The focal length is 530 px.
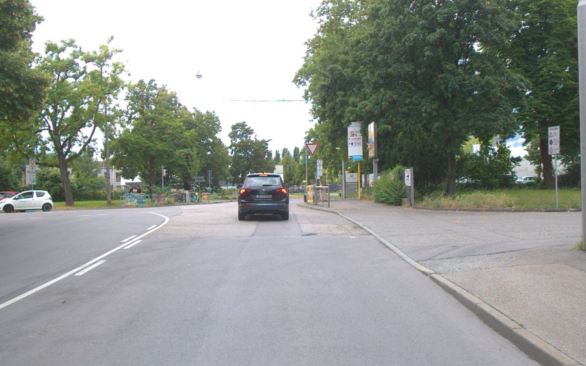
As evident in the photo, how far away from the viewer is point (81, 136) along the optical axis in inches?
1948

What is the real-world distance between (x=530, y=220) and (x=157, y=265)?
10933 millimetres

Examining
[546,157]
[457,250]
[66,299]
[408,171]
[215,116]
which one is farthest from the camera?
[215,116]

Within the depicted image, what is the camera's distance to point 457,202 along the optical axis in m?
21.4

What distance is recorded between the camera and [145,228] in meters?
16.8

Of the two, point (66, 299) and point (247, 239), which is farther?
point (247, 239)

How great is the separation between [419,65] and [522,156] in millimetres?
16962

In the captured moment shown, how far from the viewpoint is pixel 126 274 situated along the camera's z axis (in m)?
8.88

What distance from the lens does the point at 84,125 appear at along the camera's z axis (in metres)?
47.4

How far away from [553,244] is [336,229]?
655cm

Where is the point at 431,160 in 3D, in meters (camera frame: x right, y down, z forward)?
(6.87, -1.05, 26.29)

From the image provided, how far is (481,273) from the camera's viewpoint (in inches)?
300

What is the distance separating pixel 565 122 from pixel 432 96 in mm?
14280

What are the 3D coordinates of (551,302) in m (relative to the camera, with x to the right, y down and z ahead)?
(2.84, 1.25, 5.83)

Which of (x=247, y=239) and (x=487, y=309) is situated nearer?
(x=487, y=309)

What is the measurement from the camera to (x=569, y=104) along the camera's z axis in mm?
31153

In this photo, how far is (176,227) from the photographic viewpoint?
1656 cm

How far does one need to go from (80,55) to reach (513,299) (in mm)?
45065

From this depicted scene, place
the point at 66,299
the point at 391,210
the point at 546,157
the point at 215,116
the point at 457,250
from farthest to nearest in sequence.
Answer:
the point at 215,116 > the point at 546,157 > the point at 391,210 > the point at 457,250 > the point at 66,299

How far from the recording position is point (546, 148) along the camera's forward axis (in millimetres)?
34805

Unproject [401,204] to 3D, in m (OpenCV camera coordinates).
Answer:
(4.91, 0.92, 24.05)

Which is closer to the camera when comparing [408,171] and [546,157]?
[408,171]

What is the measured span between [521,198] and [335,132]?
19.7 meters
